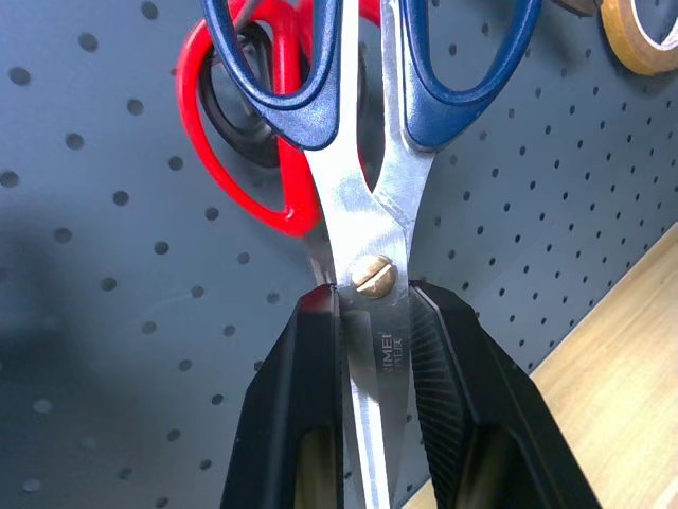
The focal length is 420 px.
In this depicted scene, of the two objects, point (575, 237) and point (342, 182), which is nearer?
point (342, 182)

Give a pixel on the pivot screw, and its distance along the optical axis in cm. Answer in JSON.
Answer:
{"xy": [372, 276], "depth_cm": 9.4}

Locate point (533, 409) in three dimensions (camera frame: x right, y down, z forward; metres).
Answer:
(0.030, 0.023, 0.064)

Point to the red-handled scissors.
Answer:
(238, 159)

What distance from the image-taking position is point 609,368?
28.8cm

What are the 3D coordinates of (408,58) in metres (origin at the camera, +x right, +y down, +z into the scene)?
(0.014, -0.040, 0.085)

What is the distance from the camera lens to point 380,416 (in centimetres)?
10.4

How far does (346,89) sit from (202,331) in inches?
5.65

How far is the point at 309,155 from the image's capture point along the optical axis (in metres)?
0.088

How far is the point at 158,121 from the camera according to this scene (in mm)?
160

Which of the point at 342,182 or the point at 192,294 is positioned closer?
the point at 342,182

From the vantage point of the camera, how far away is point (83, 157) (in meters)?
0.154

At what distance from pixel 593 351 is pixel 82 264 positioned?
324 mm

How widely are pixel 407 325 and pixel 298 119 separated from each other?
0.168 feet

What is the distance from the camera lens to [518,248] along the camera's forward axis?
28.0 cm

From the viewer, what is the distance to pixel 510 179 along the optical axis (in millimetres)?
255

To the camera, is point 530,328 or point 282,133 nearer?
point 282,133

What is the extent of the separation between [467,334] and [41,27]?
16.7 centimetres

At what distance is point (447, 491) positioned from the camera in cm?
7.0
